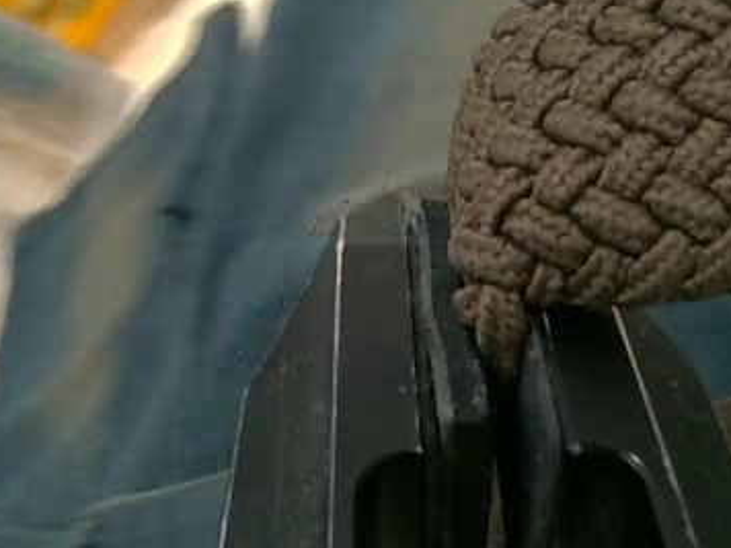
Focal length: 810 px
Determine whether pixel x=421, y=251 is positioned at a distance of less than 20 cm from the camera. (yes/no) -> yes
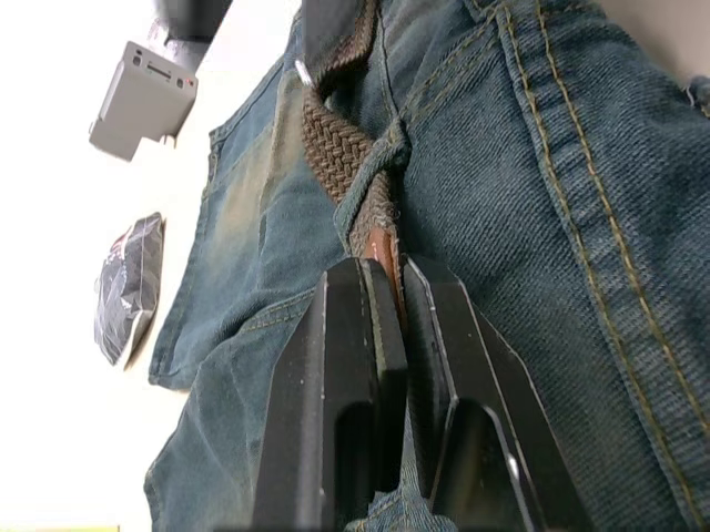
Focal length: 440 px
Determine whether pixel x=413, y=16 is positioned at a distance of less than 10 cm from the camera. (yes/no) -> no
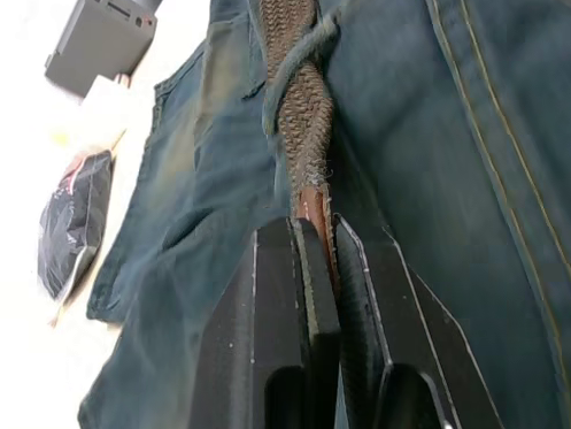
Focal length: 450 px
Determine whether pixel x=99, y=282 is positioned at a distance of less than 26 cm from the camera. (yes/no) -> no
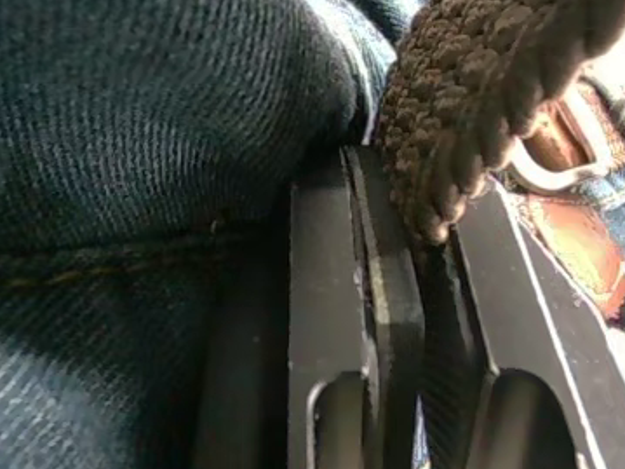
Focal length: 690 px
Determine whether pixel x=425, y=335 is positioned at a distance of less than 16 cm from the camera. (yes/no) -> yes
